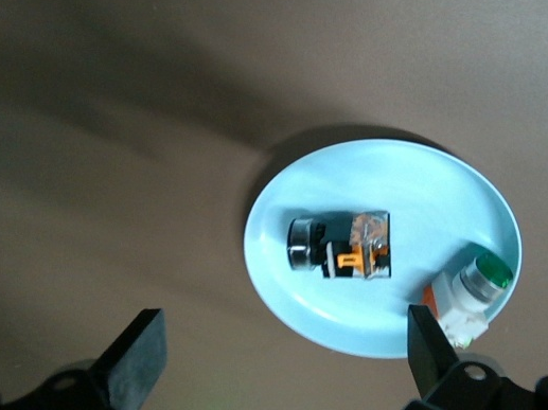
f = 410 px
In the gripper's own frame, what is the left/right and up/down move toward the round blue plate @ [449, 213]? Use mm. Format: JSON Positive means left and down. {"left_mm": -99, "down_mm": -18}
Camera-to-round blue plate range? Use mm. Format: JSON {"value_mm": 271}
